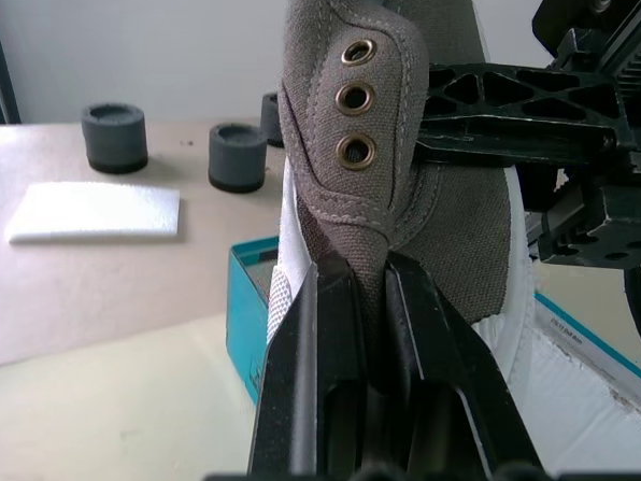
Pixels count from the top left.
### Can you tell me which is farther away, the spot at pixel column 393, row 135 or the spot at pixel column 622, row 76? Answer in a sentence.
The spot at pixel column 622, row 76 sits farther back.

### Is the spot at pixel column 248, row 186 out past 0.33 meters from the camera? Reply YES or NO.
YES

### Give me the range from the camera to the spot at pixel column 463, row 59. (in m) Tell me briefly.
Somewhere near 0.12 meters.

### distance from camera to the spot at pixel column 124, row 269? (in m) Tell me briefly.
Depth: 0.36 meters.

